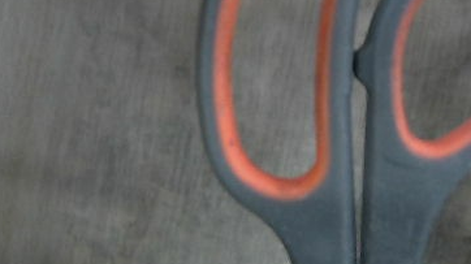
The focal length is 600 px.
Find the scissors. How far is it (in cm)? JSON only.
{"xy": [413, 172], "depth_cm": 12.6}
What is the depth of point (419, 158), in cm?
12.6
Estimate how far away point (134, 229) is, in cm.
18.8
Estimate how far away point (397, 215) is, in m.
0.127
